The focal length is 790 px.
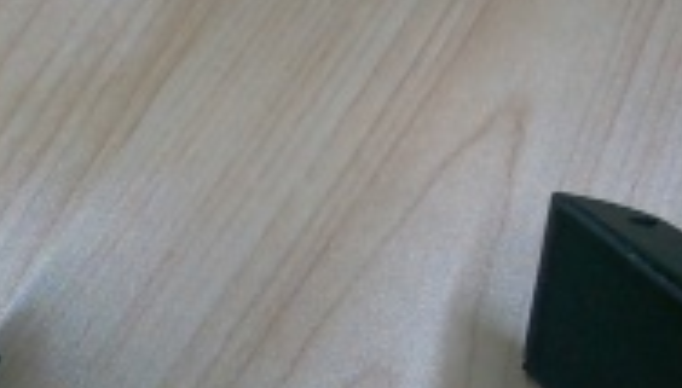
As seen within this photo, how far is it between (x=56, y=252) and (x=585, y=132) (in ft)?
0.267

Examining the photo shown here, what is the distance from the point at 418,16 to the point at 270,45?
0.026 metres

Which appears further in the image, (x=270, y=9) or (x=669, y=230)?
(x=270, y=9)

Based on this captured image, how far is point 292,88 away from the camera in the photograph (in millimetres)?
125

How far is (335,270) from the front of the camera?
0.110 metres

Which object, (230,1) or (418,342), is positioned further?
(230,1)

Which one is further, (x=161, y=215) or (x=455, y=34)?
(x=455, y=34)

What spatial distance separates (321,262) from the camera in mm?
110

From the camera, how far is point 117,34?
0.410ft

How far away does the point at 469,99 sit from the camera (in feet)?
0.422

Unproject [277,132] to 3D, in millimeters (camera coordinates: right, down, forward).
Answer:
(-10, -9, 120)

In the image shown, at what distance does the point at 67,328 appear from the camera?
9.9 cm

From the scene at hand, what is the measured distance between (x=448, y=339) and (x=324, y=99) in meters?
0.041

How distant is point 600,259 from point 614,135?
51 millimetres

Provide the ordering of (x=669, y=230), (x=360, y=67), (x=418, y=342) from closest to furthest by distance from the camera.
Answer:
(x=669, y=230)
(x=418, y=342)
(x=360, y=67)

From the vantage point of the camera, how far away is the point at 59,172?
0.111 m

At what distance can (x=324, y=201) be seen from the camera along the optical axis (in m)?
0.115

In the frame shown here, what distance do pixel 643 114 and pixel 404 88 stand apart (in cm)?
3.7

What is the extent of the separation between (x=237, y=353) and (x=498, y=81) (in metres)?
0.062

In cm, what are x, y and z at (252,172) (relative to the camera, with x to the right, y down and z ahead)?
(-1.3, -0.3, 11.6)

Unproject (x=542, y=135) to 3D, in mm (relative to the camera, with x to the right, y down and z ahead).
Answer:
(30, -9, 127)

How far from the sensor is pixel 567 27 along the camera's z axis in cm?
14.0

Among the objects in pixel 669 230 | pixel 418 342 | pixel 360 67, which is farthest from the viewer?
pixel 360 67
